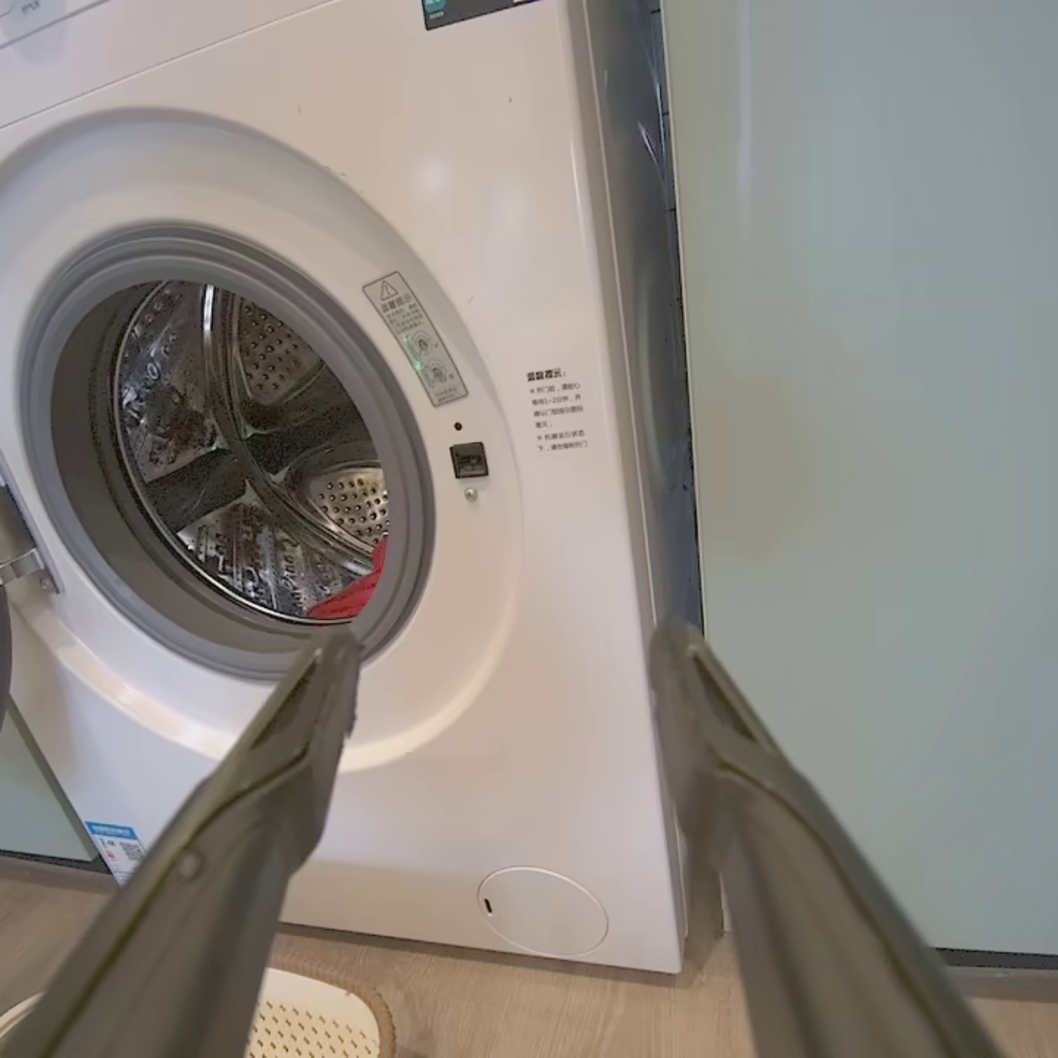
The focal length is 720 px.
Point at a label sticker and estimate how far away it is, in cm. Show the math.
Position in the image: (398, 306)
Endpoints: (381, 279), (453, 398)
Size in the image = sqrt((453 - 381)^2 + (398 - 279)^2) = 139 px
Actual size: about 8.1 cm
Distance from the camera = focal length * actual size / size in the image = 720 * 8.1 / 139 = 42.0 cm
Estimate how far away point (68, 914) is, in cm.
82.2
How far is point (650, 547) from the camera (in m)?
0.44
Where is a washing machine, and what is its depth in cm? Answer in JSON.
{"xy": [228, 247], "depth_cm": 43.2}
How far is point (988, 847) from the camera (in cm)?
46.8
